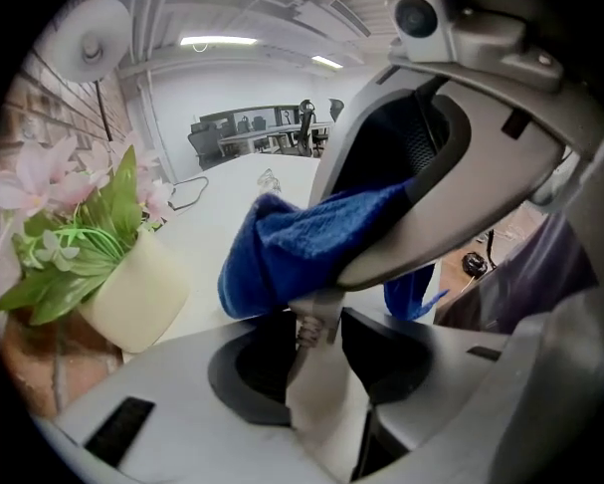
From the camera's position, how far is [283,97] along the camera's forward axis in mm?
3015

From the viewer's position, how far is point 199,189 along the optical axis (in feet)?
1.26

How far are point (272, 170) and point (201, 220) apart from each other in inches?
9.99

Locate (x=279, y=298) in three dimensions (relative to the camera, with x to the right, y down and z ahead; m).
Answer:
(-0.013, 0.031, 0.079)

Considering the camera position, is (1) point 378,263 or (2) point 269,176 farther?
(2) point 269,176

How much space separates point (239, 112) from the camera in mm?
2681

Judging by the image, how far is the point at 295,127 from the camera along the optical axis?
89.15 inches

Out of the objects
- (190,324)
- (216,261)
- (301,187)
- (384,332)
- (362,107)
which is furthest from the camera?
(301,187)

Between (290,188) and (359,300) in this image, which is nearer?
(359,300)

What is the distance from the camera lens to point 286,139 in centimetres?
195.8

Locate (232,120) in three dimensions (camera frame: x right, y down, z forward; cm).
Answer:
(-166.0, -275.5, 270.0)

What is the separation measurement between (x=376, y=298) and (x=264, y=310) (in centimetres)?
9.9

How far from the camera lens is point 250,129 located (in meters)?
3.04

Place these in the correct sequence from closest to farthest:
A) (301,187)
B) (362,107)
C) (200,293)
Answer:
1. (362,107)
2. (200,293)
3. (301,187)

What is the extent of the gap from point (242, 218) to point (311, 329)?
21.7cm

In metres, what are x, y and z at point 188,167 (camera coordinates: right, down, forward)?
(-2.462, -1.545, 2.624)

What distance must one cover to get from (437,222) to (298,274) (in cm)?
6.1

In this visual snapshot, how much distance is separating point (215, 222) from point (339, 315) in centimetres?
25.4

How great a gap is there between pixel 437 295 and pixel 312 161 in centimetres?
46.2

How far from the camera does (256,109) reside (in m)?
2.86

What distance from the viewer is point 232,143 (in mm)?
2357

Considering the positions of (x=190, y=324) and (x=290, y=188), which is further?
(x=290, y=188)

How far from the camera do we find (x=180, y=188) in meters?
0.43
